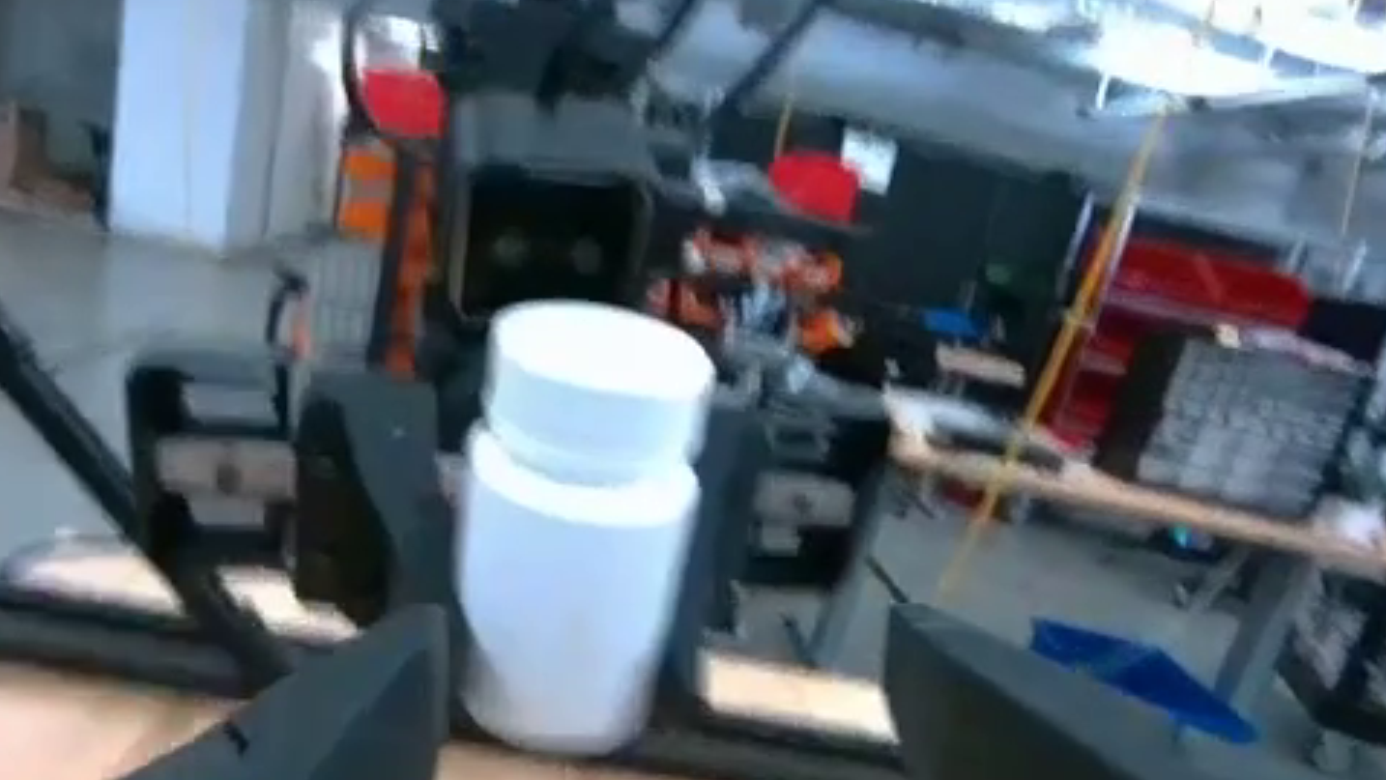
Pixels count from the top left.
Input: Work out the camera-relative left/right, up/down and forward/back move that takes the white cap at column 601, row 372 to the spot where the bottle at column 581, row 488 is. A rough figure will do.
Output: 3 mm left / 18 mm down / 4 mm forward
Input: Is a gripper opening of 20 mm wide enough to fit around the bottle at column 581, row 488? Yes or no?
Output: no
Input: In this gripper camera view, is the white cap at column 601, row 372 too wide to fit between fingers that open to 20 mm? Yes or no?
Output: yes
